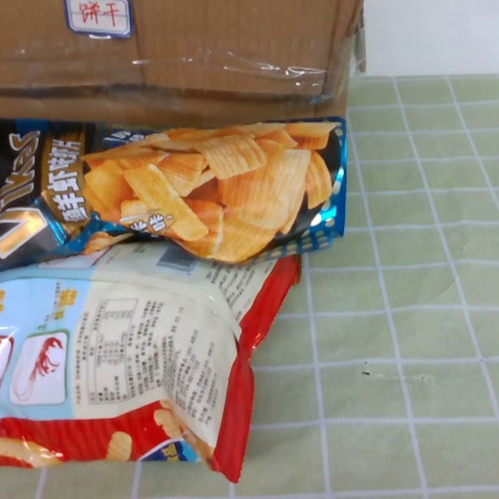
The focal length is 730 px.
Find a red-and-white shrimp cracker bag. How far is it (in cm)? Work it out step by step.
Position in the image: (110, 354)
Edge pixels: (89, 459), (104, 250)
Apparent span = sqrt((104 - 89)^2 + (459 - 250)^2) = 210 px
Actual span: about 11.2 cm
Distance = focal length * actual span / apparent span = 730 * 11.2 / 210 = 38.9 cm
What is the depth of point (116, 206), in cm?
39.9
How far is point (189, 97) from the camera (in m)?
0.491
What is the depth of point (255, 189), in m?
0.407
